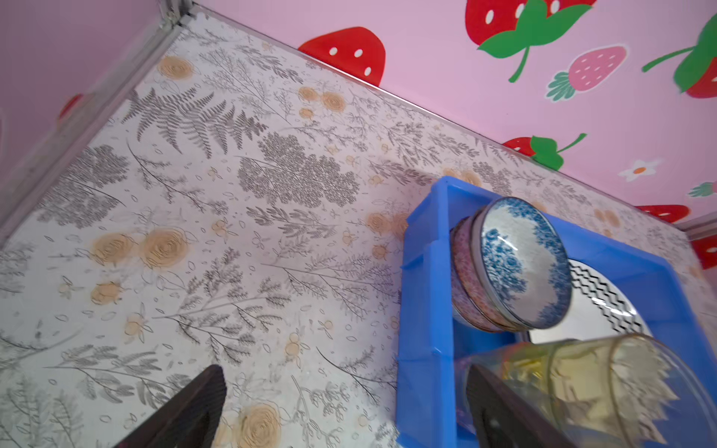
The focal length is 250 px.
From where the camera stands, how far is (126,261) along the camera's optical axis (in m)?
0.236

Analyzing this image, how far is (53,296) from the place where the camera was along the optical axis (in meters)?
0.211

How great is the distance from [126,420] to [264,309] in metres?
0.125

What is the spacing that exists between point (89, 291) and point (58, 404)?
0.081 metres

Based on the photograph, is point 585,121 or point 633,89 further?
point 585,121

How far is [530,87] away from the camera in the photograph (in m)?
0.435

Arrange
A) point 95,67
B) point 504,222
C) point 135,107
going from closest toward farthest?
point 504,222 → point 135,107 → point 95,67

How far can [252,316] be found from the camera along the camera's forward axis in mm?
250

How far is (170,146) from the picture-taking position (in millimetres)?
291

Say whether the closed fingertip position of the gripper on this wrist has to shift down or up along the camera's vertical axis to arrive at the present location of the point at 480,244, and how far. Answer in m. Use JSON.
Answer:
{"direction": "up", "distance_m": 0.044}

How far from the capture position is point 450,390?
0.180 metres

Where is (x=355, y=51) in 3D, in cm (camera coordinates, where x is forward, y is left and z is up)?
(43.6, -1.3, 30.0)

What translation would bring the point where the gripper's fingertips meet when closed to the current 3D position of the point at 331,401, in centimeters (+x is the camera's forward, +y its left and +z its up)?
(14.9, 1.5, -9.9)

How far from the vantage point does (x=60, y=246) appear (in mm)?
225

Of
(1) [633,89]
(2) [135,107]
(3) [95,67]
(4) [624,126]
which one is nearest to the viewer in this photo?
(2) [135,107]

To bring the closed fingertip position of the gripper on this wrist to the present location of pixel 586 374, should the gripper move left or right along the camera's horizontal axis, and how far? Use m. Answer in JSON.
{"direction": "right", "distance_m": 0.156}

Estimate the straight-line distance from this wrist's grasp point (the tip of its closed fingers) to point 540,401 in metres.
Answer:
0.166

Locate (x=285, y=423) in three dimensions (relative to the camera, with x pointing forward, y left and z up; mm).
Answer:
(226, 56, -158)

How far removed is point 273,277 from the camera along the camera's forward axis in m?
0.271

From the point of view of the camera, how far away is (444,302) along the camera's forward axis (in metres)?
0.206

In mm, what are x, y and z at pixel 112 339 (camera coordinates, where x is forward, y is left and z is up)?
(212, 199, -81)

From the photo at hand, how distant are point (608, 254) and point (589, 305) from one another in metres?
0.076

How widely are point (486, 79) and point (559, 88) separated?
12.2 cm

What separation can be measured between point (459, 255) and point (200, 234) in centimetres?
26.3

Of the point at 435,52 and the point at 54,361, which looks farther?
the point at 435,52

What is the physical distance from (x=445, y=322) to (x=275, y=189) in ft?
0.767

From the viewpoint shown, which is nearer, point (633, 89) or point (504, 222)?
point (504, 222)
